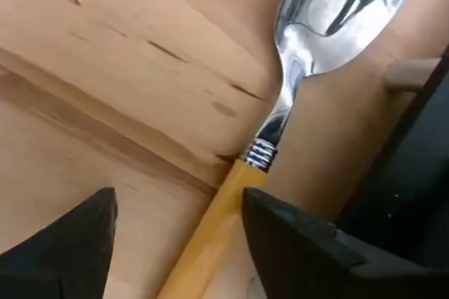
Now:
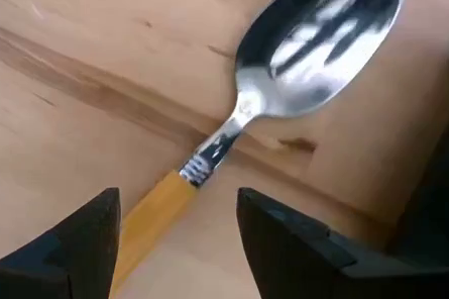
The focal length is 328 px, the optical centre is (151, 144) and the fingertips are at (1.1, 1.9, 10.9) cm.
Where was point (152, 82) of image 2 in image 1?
[74, 76]
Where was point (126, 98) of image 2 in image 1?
[39, 91]
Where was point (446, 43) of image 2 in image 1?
[386, 68]
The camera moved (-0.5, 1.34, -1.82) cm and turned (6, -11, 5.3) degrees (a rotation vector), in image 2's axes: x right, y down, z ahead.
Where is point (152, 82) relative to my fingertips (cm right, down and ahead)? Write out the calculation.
Same point in image 1: (74, 76)
Lens distortion: small
Corrected for the turn = (74, 76) rotated by (-6, 11, -5.3) degrees = (135, 117)
Parallax in y = 117 − 82 = 35 px
Pixels from centre = 117 − 144 = -27 px
Depth = (focal length × move down − pixels from centre × move ahead) ÷ parallax = (328 × 1.34 − (-27) × (-1.82)) ÷ 35 = (439.52 − 49.14) ÷ 35 = 390.38 ÷ 35 = 11.2 cm
Right of the camera = (x − centre x) × depth ÷ focal length = (152 − 151) × 11.2 ÷ 328 = 0.0 cm
Down from the camera = (y − centre y) × depth ÷ focal length = (82 − 144) × 11.2 ÷ 328 = -2.1 cm
From the fingertips = (right, down, depth) − fingertips = (0.0, -2.1, 11.2) − (1.1, 1.9, 10.9) = (-1.1, -4.0, 0.3) cm
Would the fingertips close on that exact spot? no
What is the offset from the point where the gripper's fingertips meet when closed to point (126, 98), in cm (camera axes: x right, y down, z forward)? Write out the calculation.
Same point in image 1: (39, 91)
Lens distortion: small
Corrected for the turn = (39, 91) rotated by (-6, 11, -5.3) degrees = (104, 135)
Parallax in y = 135 − 98 = 37 px
Pixels from centre = 135 − 144 = -9 px
Depth = (focal length × move down − pixels from centre × move ahead) ÷ parallax = (328 × 1.34 − (-9) × (-1.82)) ÷ 37 = (439.52 − 16.38) ÷ 37 = 423.14 ÷ 37 = 11.4 cm
Right of the camera = (x − centre x) × depth ÷ focal length = (126 − 151) × 11.4 ÷ 328 = -0.9 cm
Down from the camera = (y − centre y) × depth ÷ focal length = (98 − 144) × 11.4 ÷ 328 = -1.6 cm
From the fingertips = (right, down, depth) − fingertips = (-0.9, -1.6, 11.4) − (1.1, 1.9, 10.9) = (-2.0, -3.5, 0.5) cm
Would the fingertips close on that exact spot? no
